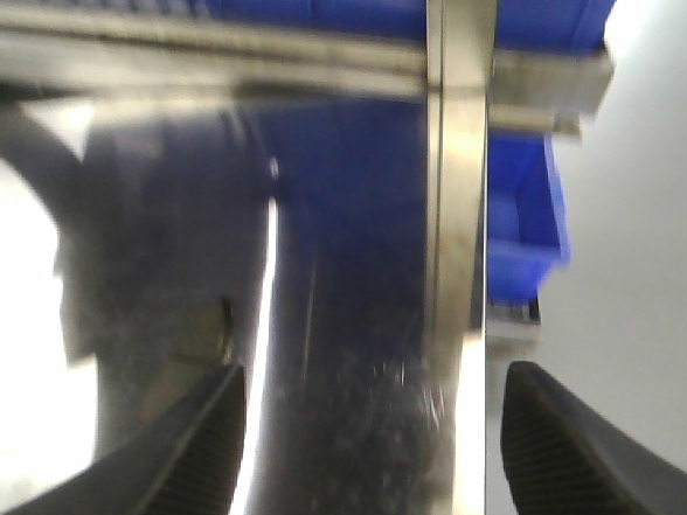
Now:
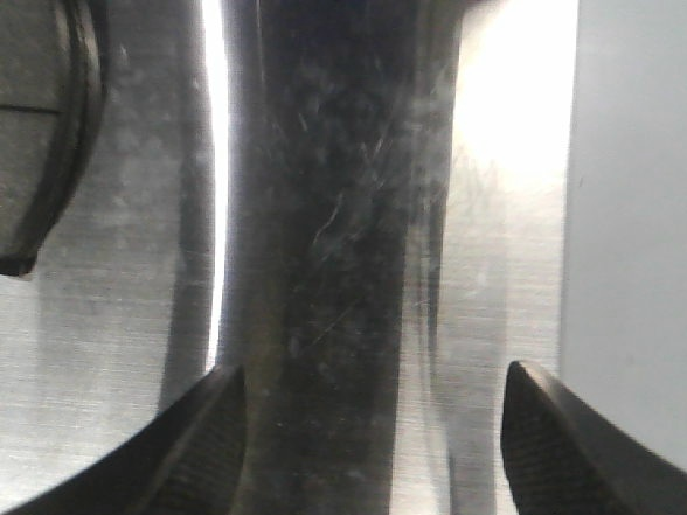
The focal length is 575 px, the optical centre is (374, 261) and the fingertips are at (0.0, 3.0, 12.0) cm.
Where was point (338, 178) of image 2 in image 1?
[354, 406]
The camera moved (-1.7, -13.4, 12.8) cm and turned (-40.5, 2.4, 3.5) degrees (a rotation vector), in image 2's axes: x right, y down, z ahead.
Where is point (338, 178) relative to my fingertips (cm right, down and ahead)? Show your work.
In image 1: (354, 406)
Lens distortion: small
Without the rotation = (354, 406) rotated by (40.5, -2.4, -3.5) degrees = (322, -22)
Shift in y = -22 − 178 = -200 px
Pixels from centre = -22 − 261 = -283 px
Depth = (focal length × move down − pixels from centre × move ahead) / shift = (575 × (-13.4) − (-283) × 12.8) / (-200) = (-7705 − (-3622.4)) / (-200) = -4082.6 / (-200) = 20.4 cm
Right of the camera = (x − centre x) × depth / focal length = (338 − 374) × 20.4 / 575 = -1.3 cm
Down from the camera = (y − centre y) × depth / focal length = (178 − 261) × 20.4 / 575 = -2.9 cm
From the fingertips = (right, down, depth) − fingertips = (-1.3, -2.9, 20.4) − (0.0, 3.0, 12.0) = (-1.3, -5.9, 8.4) cm
Between the fingers? no
